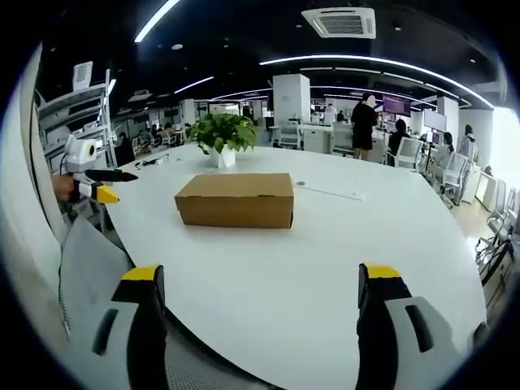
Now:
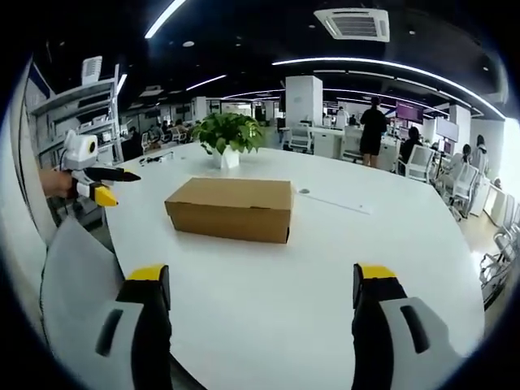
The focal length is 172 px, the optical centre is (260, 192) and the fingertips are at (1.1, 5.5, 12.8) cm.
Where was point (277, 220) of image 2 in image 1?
[281, 207]
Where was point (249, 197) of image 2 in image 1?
[254, 188]
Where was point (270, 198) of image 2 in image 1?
[273, 188]
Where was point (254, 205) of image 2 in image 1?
[261, 194]
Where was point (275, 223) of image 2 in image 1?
[279, 210]
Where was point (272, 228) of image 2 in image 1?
[277, 215]
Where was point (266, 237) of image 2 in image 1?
[271, 224]
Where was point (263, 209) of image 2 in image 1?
[269, 197]
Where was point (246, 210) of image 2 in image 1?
[253, 200]
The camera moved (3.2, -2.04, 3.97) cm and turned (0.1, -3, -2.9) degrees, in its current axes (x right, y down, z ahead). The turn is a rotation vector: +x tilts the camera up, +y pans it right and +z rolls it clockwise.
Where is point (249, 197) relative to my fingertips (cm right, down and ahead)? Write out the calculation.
Same point in image 1: (254, 188)
Lens distortion: small
With the camera's turn undone = (254, 188) rotated by (-0.1, 3, 2.9) degrees = (263, 188)
Disparity in x = 263 - 249 = 14 px
Pixels from centre = 263 - 260 = 3 px
Depth = (focal length * move right - pixels from centre * move ahead) / disparity = (172 * 3.2 - 3 * 3.97) / 14 = (550.4 - 11.91) / 14 = 538.49 / 14 = 38.5 cm
Right of the camera: about -2.4 cm
Down from the camera: about 1.3 cm
From the fingertips = (right, down, depth) - fingertips = (-2.4, 1.3, 38.5) - (1.1, 5.5, 12.8) = (-3.5, -4.2, 25.7) cm
Is that point where the fingertips would close? no
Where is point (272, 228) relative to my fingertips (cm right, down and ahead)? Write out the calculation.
Same point in image 1: (277, 215)
Lens distortion: small
With the camera's turn undone = (277, 215) rotated by (-0.1, 3, 2.9) degrees = (285, 217)
Disparity in x = 285 - 272 = 13 px
Pixels from centre = 285 - 260 = 25 px
Depth = (focal length * move right - pixels from centre * move ahead) / disparity = (172 * 3.2 - 25 * 3.97) / 13 = (550.4 - 99.25) / 13 = 451.15 / 13 = 34.7 cm
Right of the camera: about 2.5 cm
Down from the camera: about 7.6 cm
From the fingertips = (right, down, depth) - fingertips = (2.5, 7.6, 34.7) - (1.1, 5.5, 12.8) = (1.4, 2.1, 21.9) cm
Is that point where the fingertips would close? no
